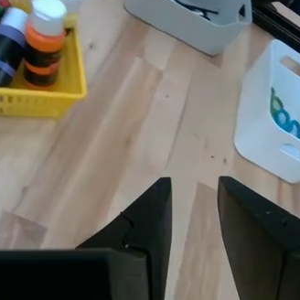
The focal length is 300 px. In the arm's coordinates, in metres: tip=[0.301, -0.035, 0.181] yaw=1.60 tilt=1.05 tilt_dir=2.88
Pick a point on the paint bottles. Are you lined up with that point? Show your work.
Paint bottles: at (20, 40)
Going straight down, the gripper lands at: (83, 284)
Offset right in the image ≈ -0.108 m
Offset up in the image ≈ 0.196 m
Image right, in the arm's axes = (cos(yaw), sin(yaw)) = (cos(1.60), sin(1.60)) = (-0.029, 1.000)
Image up, in the arm's axes = (-sin(yaw), cos(yaw)) = (-1.000, -0.029)
Move = offset right * image right + offset up * image up = -0.108 * (-0.029, 1.000) + 0.196 * (-1.000, -0.029) = (-0.193, -0.114) m
Goal = tip + move = (0.301, -0.035) + (-0.193, -0.114) = (0.108, -0.149) m
Distance to move = sqrt((-0.193)^2 + (-0.114)^2) = 0.224 m
Lined up (within 0.02 m)? 0.224 >= 0.02, so no
